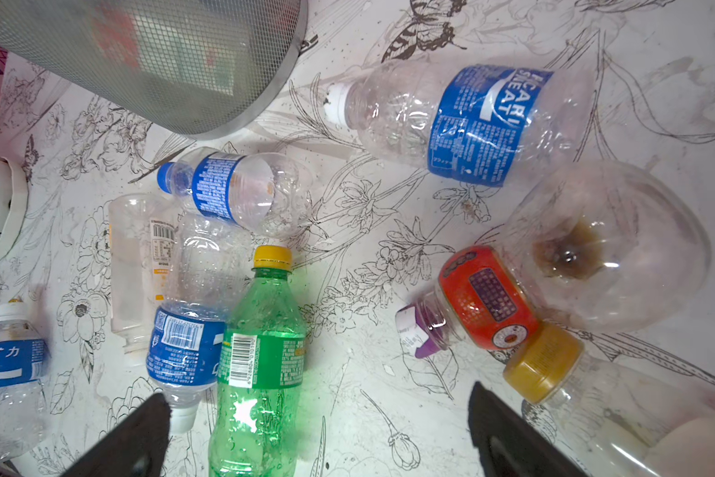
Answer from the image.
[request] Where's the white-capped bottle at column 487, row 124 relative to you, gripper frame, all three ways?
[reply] right 0.091 metres; up 0.063 metres; forward 0.116 metres
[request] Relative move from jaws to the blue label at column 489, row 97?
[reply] right 0.092 metres; up 0.076 metres; forward 0.120 metres
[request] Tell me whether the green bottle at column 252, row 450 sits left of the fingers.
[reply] yes
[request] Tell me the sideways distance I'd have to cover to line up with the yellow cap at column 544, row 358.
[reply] right 0.114 metres
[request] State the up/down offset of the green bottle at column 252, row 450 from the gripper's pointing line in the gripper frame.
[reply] down 0.116 metres
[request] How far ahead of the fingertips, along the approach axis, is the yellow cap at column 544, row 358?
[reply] 0.053 metres
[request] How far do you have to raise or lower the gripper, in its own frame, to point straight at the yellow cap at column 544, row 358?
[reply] down 0.034 metres
